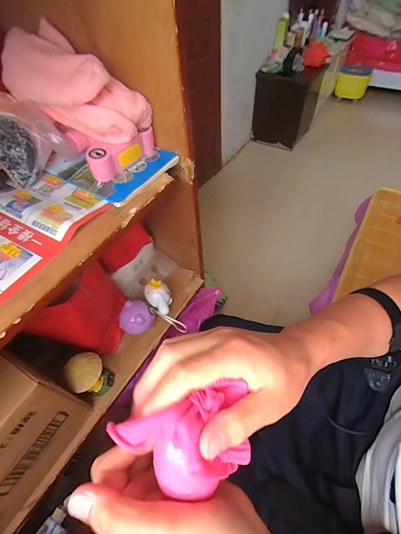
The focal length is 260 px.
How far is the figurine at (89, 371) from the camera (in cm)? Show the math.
Edges: (63, 375), (114, 375)
Real size ≈ 9.2 cm
Apparent size = 114 − 63 = 51 px
Distance = focal length × real size ÷ apparent size = 260 × 9.2 ÷ 51 = 46.9 cm
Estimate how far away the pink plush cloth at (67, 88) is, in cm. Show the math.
Edges: (4, 38), (135, 137)
Real size ≈ 22.5 cm
Apparent size = √((135 − 4)² + (137 − 38)²) = 164 px
Distance = focal length × real size ÷ apparent size = 260 × 22.5 ÷ 164 = 35.7 cm
